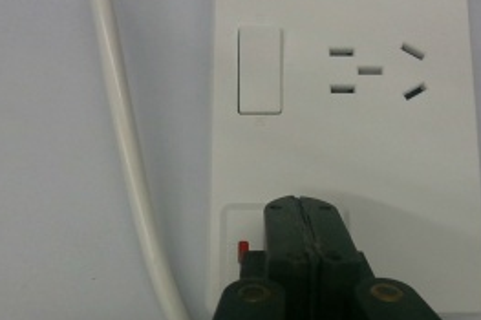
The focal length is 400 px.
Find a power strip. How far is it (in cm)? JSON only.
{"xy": [352, 125], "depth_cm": 12.3}
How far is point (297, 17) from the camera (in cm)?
12.8
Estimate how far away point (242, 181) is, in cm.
12.0
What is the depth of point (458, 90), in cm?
12.5
